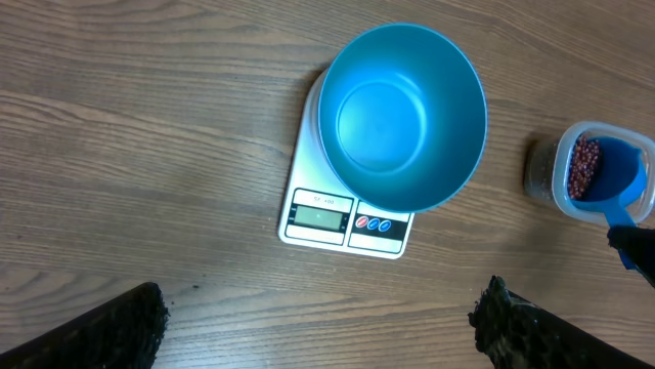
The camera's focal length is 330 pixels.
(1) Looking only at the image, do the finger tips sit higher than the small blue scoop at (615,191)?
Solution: no
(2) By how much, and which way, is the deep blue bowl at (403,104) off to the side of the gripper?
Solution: right by 8.3 cm
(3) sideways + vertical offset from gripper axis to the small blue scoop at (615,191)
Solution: right by 33.7 cm, down by 10.4 cm
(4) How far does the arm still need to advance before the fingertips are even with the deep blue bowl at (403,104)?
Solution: 29.9 cm
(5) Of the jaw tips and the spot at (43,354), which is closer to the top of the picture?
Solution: the jaw tips
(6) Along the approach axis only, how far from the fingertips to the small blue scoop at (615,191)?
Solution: 27.5 cm
